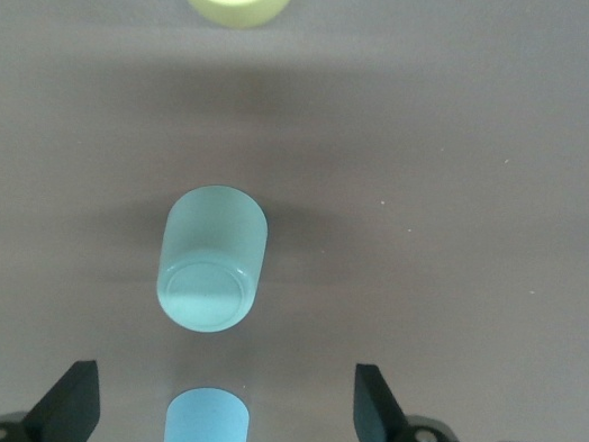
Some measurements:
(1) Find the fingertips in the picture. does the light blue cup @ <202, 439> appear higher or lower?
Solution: Lower.
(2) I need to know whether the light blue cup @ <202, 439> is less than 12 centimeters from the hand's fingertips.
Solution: No.
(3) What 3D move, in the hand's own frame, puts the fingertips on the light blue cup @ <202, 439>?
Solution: Left: 3.3 centimeters, down: 13.9 centimeters, forward: 16.7 centimeters.
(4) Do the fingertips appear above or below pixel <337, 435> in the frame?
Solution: Above.
